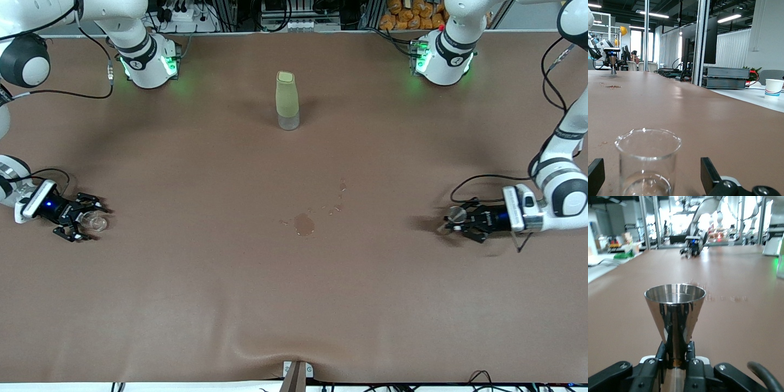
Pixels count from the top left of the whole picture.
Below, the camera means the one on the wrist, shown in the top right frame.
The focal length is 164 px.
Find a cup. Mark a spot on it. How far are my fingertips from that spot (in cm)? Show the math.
Where the fingertips would meet: pixel (653, 159), depth: about 16.4 cm
Cup: pixel (648, 165), depth: about 19.6 cm
Ahead = object depth - fingertip depth = 19.6 - 16.4 = 3.2 cm
Right of the fingertips: about -0.8 cm
Down from the fingertips: about 1.8 cm
Straight-line distance = sqrt(ahead^2 + right^2 + down^2) = sqrt(3.2^2 + (-0.8)^2 + 1.8^2) = 3.8 cm
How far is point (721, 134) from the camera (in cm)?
29.3
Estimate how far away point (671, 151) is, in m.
0.23
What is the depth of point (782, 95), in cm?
81.8
